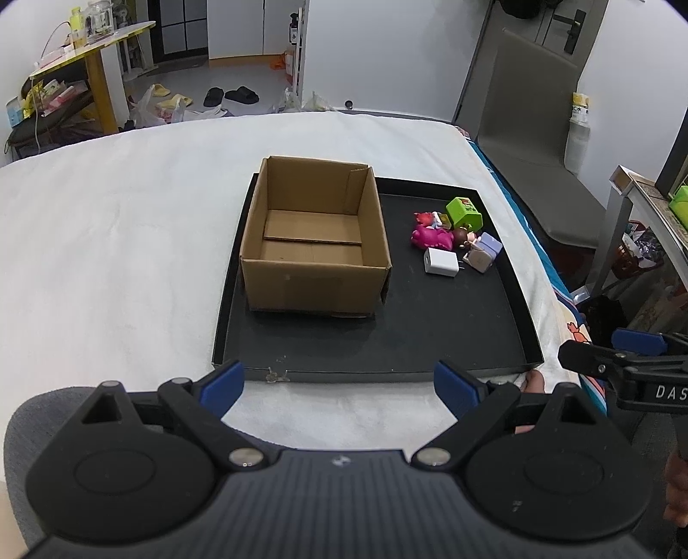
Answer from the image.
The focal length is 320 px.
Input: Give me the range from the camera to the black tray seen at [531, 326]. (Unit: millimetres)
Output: 387
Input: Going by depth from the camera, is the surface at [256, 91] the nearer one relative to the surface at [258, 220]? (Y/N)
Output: N.
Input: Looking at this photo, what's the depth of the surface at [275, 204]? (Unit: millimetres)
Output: 492
